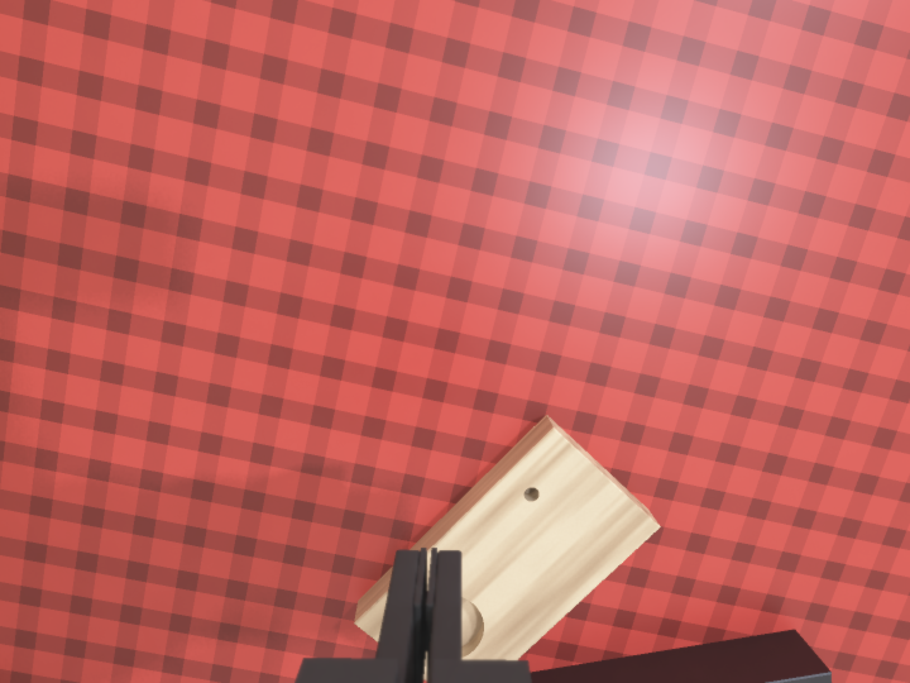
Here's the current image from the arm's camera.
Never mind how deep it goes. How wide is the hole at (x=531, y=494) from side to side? About 0.5 cm.
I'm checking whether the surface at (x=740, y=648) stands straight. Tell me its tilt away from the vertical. About 0°.
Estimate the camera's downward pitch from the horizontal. About 78°.
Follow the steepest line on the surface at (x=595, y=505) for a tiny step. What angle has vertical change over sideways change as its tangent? About 0°.
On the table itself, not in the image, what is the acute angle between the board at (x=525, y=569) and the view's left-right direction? About 46°.
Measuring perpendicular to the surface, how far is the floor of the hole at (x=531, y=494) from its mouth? About 0.7 cm.
